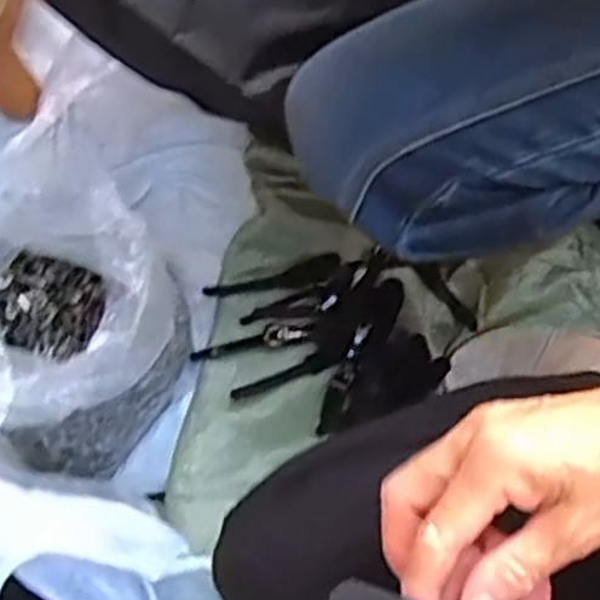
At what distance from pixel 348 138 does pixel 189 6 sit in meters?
0.199

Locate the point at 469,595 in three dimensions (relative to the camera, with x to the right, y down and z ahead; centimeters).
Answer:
(6.1, 10.6, 27.9)

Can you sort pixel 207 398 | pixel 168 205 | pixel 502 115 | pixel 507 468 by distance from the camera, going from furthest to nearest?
pixel 168 205 > pixel 207 398 > pixel 502 115 > pixel 507 468

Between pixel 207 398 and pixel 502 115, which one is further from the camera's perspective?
pixel 207 398

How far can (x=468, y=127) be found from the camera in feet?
1.603

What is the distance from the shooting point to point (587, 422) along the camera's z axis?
0.914 ft

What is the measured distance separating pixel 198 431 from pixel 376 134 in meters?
0.306

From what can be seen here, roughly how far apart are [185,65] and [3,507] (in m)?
0.348

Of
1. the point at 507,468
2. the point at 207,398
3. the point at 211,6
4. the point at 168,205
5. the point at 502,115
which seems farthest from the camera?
the point at 168,205

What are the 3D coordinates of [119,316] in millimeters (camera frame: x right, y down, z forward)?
(-128, 14, 619)

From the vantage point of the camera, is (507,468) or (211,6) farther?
(211,6)

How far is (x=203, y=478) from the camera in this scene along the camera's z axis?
0.667 m

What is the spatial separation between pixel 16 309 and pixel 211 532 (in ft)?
0.793

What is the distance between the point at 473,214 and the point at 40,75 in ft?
1.805

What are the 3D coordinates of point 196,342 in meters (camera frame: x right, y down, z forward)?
(-0.092, 0.042, 0.772)

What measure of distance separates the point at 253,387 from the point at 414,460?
1.349ft

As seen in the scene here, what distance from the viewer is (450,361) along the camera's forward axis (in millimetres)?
712

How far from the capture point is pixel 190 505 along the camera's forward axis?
2.146ft

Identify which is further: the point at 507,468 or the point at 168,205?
the point at 168,205

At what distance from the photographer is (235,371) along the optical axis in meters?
0.716

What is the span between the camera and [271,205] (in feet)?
2.416

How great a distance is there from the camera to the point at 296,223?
732 millimetres

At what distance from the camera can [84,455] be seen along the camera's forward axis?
693 mm
